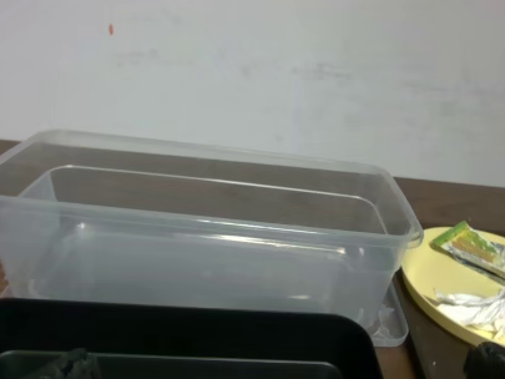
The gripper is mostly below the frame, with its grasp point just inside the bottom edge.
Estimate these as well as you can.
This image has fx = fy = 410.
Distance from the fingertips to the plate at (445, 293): 0.340 m.
